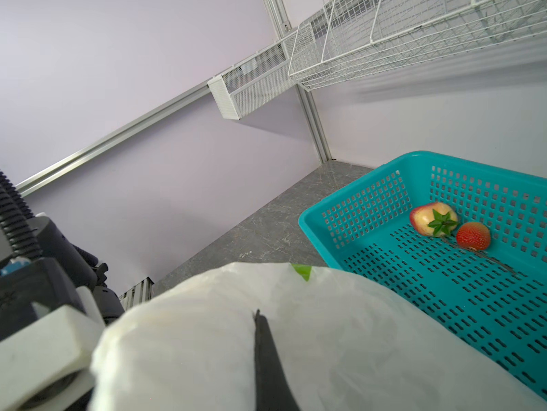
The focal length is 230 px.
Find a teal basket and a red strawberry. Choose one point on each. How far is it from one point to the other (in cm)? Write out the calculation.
Teal basket: at (510, 311), depth ≈ 27.5 cm
Red strawberry: at (474, 237), depth ≈ 33.2 cm
Difference in the image plane ≈ 7.5 cm
Depth difference = 33.2 - 27.5 = 5.7 cm
Distance = √(difference in the image plane² + depth difference²) = √(7.5² + 5.7²) = 9.4 cm
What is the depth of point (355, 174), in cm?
67.0
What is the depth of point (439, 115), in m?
0.46
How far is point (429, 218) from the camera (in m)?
0.37
